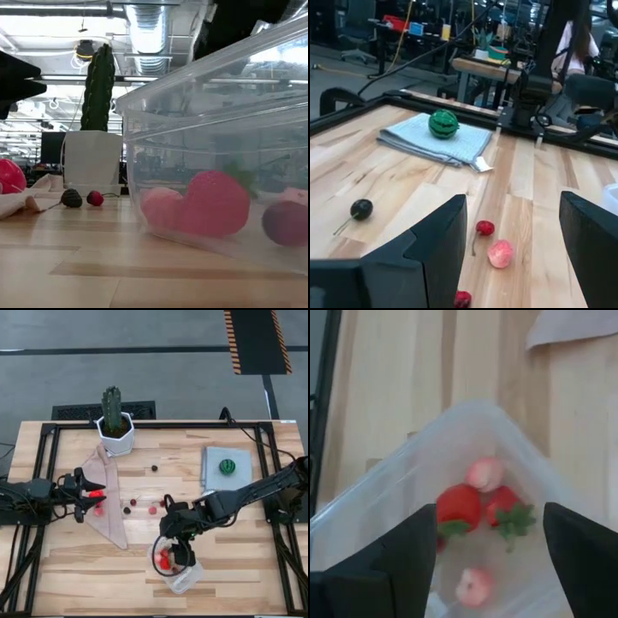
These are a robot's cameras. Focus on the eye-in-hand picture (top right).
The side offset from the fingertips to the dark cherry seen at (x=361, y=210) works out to 15.5 centimeters to the left.
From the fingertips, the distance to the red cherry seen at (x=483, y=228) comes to 24.2 centimeters.
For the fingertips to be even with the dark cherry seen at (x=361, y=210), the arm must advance 18.2 centimeters.
